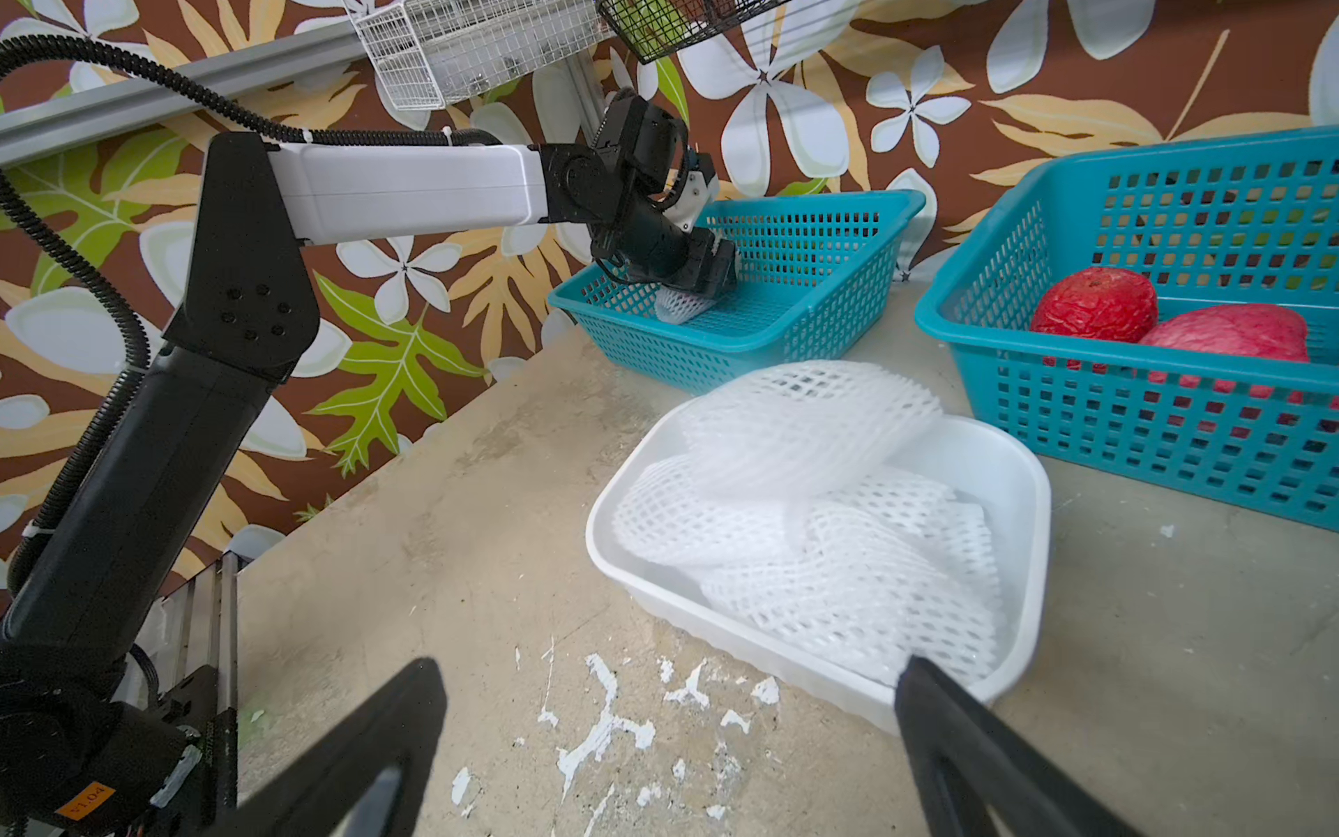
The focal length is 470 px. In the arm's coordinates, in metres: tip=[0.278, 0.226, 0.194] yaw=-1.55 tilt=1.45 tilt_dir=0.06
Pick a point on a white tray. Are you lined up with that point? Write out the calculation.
White tray: at (1030, 507)
Going straight down, the gripper lands: below the image
Gap right in the image ~ 0.146 m
Gap up in the image ~ 0.118 m
Image right, in the arm's axes = (cos(yaw), sin(yaw)) = (cos(-1.55), sin(-1.55)) = (0.021, -1.000)
Image up, in the arm's axes = (-sin(yaw), cos(yaw)) = (1.000, 0.021)
Move = gap right * image right + gap up * image up = 0.146 * (0.021, -1.000) + 0.118 * (1.000, 0.021) = (0.121, -0.144) m
Target = tip + move = (0.278, 0.226) + (0.121, -0.144) = (0.399, 0.082) m
Distance to move = sqrt(0.121**2 + (-0.144)**2) = 0.188 m
Lined up (within 0.02 m)? 0.188 >= 0.02, so no
